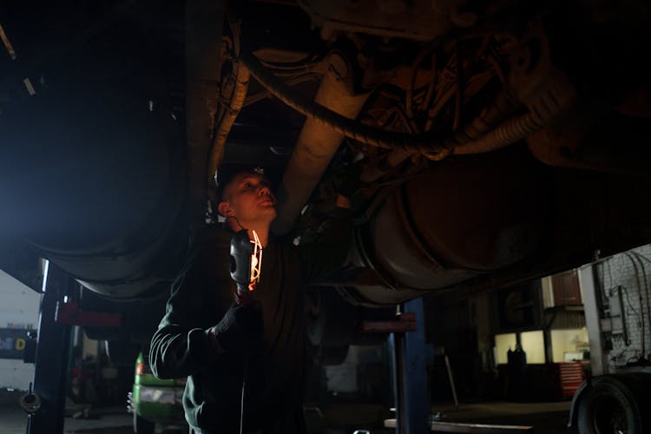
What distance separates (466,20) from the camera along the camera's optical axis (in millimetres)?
1165

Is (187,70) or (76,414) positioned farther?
(76,414)

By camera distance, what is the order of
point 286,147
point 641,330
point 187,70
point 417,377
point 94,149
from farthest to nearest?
point 641,330 → point 417,377 → point 286,147 → point 94,149 → point 187,70

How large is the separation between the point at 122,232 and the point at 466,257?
1.40 metres

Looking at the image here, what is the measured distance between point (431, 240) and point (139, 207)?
1.21m

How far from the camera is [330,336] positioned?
382 cm

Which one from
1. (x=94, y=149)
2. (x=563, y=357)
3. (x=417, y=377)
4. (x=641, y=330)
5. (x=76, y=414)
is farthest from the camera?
(x=563, y=357)

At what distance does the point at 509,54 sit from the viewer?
51.1 inches

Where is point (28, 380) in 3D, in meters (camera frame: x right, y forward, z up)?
(-6.92, 11.95, -3.81)

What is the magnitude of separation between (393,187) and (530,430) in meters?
2.50

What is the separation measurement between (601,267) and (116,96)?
7305 mm

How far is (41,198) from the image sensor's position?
193cm

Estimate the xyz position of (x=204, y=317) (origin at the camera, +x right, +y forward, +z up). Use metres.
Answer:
(-0.48, 2.03, -0.40)

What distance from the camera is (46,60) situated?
1.58 m

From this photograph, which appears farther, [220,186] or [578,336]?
[578,336]

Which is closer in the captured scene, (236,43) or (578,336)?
(236,43)

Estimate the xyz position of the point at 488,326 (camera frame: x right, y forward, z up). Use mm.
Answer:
(5477, 17281, -3695)

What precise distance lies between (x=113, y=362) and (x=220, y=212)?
2783 millimetres

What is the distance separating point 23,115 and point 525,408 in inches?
488

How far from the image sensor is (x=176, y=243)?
257cm

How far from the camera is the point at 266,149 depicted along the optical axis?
318 cm

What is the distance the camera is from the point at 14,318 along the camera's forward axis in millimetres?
12047

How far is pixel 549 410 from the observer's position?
11.1 m
